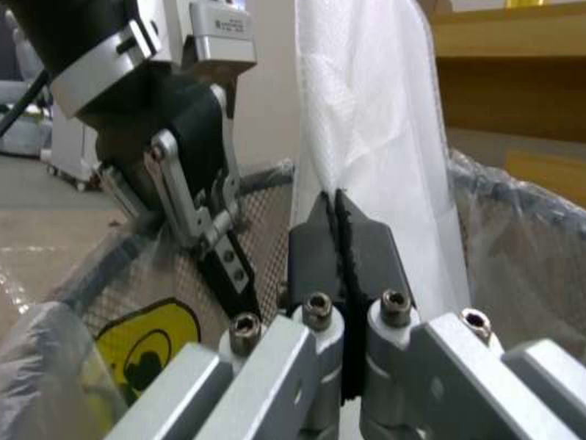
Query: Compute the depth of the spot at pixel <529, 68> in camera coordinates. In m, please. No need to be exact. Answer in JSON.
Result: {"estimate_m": 1.10}
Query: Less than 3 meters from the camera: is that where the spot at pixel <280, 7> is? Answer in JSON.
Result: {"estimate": true}
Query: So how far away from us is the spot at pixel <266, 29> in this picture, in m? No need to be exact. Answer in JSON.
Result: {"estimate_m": 2.19}
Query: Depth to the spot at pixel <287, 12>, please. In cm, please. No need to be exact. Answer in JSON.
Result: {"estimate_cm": 207}
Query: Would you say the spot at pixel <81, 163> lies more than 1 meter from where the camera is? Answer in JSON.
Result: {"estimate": true}
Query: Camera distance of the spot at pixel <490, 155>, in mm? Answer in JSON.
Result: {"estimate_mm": 1397}
